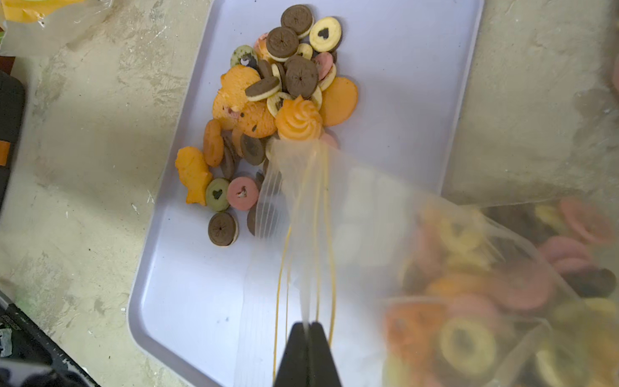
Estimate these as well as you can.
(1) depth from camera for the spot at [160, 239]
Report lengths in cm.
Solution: 31.1 cm from the camera.
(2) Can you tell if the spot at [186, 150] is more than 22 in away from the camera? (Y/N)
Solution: N
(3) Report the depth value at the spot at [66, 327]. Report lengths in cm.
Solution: That's 35.9 cm.
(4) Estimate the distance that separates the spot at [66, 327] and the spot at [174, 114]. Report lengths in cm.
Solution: ~28.8 cm
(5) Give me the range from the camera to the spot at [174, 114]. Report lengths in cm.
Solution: Looks like 32.9 cm.
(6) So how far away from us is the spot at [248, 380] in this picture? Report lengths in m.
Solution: Looks like 0.254 m.
